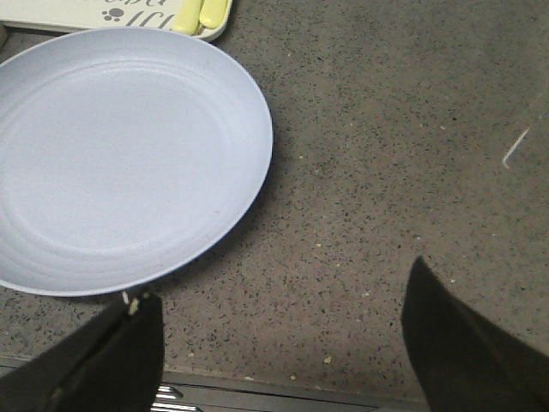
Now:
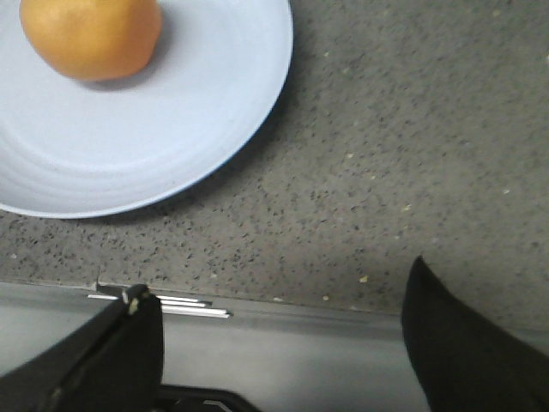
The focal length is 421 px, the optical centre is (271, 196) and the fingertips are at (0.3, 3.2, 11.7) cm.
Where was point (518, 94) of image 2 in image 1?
[462, 197]
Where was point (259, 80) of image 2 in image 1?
[243, 176]
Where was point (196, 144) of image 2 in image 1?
[184, 231]
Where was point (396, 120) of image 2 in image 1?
[359, 215]
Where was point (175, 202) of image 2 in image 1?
[161, 284]
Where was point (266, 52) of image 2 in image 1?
[250, 154]
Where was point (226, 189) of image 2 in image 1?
[208, 272]
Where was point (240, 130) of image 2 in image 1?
[224, 219]
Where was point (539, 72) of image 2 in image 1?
[478, 178]
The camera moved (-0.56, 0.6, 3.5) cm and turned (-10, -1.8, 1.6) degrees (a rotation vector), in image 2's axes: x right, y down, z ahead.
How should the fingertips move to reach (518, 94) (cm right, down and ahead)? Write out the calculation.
Match in image 1: (462, 197)
Lens distortion: small
Without the rotation = (462, 197) rotated by (10, 1.8, -1.6) degrees = (480, 117)
Shift in x = 480 − 518 = -38 px
Pixels from centre = 480 − 271 = 209 px
Depth = (focal length × move right − pixels from centre × move ahead) ÷ shift = (421 × (-0.56) − 209 × 3.5) ÷ (-38) = (-235.76 − 731.5) ÷ (-38) = -967.26 ÷ (-38) = 25.5 cm
Right of the camera ≈ 14.8 cm
Down from the camera ≈ -6.0 cm
Offset = (right, down, depth) − fingertips = (14.8, -6.0, 25.5) − (0.3, 3.2, 11.7) = (14.5, -9.2, 13.8) cm
Would closing now pinch that exact spot? no
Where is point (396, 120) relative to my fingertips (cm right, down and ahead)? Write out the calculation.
Match in image 1: (359, 215)
Lens distortion: small
Without the rotation = (359, 215) rotated by (10, 1.8, -1.6) degrees = (373, 138)
Shift in x = 373 − 396 = -23 px
Pixels from centre = 373 − 271 = 102 px
Depth = (focal length × move right − pixels from centre × move ahead) ÷ shift = (421 × (-0.56) − 102 × 3.5) ÷ (-23) = (-235.76 − 357) ÷ (-23) = -592.76 ÷ (-23) = 25.8 cm
Right of the camera = (x − centre x) × depth ÷ focal length = (396 − 271) × 25.8 ÷ 421 = 7.7 cm
Down from the camera = (y − centre y) × depth ÷ focal length = (120 − 196) × 25.8 ÷ 421 = -4.7 cm
Offset = (right, down, depth) − fingertips = (7.7, -4.7, 25.8) − (0.3, 3.2, 11.7) = (7.4, -7.9, 14.1) cm
Would closing now pinch that exact spot? no
